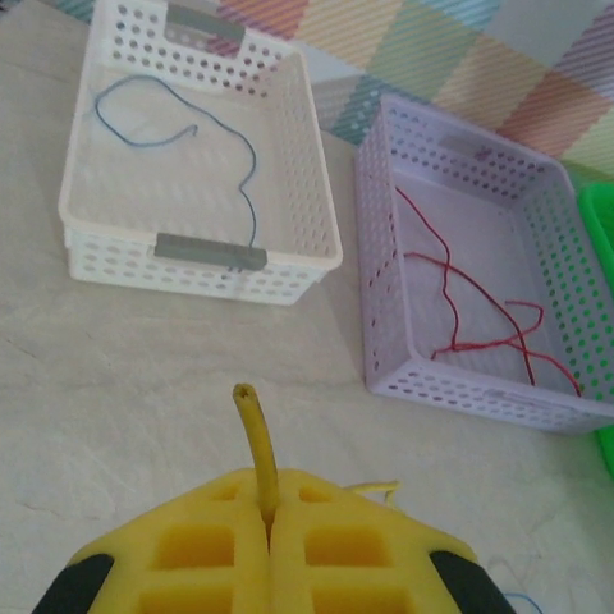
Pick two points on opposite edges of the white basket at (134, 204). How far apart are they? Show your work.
Real size: about 21.0 cm
Edges: (70, 135), (325, 166)
Apparent size = sqrt((325 - 70)^2 + (166 - 135)^2) = 257 px
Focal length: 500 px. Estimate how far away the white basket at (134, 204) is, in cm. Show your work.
Depth = focal length * real size / apparent size = 500 * 21.0 / 257 = 40.9 cm
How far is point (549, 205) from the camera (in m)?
0.602
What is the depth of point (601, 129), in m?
0.570
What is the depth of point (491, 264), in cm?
58.3
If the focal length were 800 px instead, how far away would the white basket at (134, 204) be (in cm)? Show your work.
Depth = focal length * real size / apparent size = 800 * 21.0 / 257 = 65.4 cm
